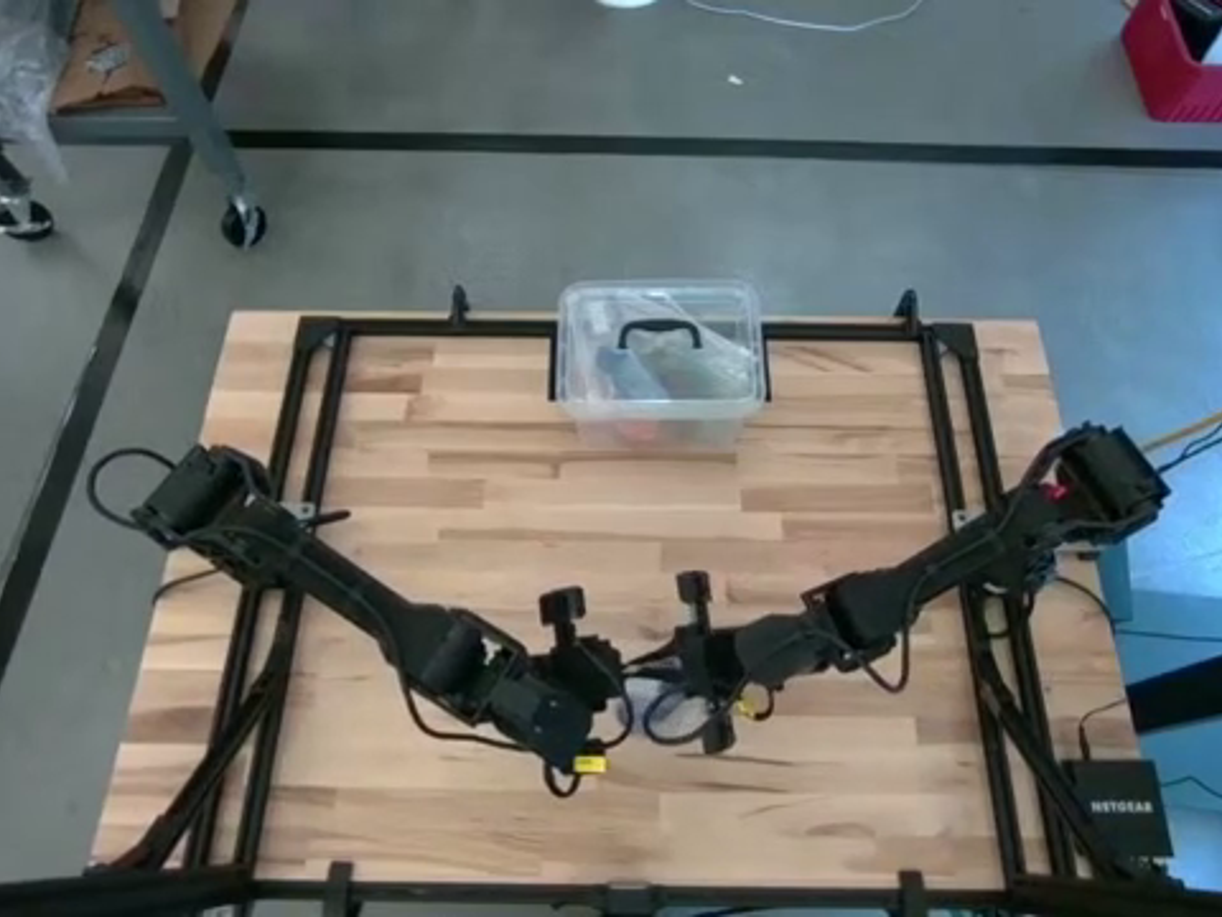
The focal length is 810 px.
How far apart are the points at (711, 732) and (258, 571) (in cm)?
52.3
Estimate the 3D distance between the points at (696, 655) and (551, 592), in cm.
16.8
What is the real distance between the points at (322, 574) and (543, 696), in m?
0.21
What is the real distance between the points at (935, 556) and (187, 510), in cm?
64.3
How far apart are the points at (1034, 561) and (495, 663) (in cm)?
59.0
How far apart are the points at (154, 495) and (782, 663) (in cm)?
55.1
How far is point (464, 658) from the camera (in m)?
0.69
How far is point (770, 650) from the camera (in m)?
0.72
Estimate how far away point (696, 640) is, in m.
0.77
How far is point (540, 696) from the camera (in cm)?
68.0
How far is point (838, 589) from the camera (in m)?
0.78
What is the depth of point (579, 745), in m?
0.78
